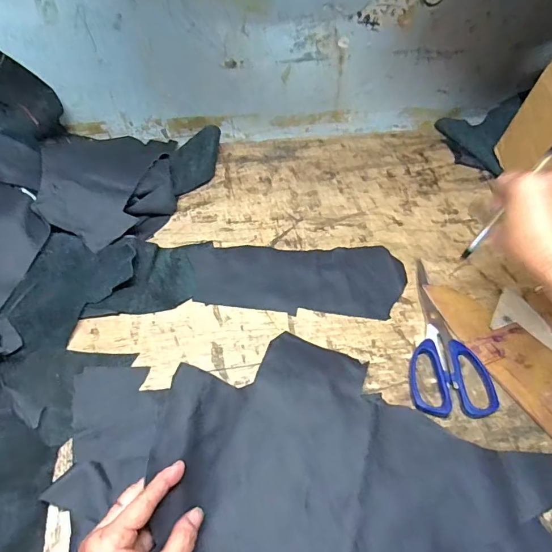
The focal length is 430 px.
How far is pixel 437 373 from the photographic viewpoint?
0.431 m

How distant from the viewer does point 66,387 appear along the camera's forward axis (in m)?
0.401

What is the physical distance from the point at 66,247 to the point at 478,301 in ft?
1.544

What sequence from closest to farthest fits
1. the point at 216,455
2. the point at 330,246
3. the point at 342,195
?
the point at 216,455 < the point at 330,246 < the point at 342,195

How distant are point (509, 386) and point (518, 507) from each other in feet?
0.369

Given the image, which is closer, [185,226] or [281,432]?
[281,432]

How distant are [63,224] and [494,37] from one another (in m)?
0.646

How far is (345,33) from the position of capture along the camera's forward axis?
0.553 m

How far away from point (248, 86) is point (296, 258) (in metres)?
0.262

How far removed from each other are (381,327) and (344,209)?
0.586 feet

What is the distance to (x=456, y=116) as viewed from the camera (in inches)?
26.84

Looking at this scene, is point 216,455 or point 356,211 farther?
point 356,211

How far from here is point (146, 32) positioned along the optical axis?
0.515 metres

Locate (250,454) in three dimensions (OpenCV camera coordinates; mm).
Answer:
(-22, 155, 370)

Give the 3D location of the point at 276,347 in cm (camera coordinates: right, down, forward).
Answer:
(0.0, 7.3, 43.6)

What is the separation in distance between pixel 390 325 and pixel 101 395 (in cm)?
30.5

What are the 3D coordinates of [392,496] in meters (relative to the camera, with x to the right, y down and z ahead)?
(0.098, 0.186, 0.359)

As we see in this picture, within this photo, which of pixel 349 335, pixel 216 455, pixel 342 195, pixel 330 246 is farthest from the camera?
pixel 342 195

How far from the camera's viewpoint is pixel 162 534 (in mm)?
318

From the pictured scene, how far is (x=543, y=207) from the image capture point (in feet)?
1.098

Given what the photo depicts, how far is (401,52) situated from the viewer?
584 millimetres

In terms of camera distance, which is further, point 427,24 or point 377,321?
point 427,24

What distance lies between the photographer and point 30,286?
1.458 feet
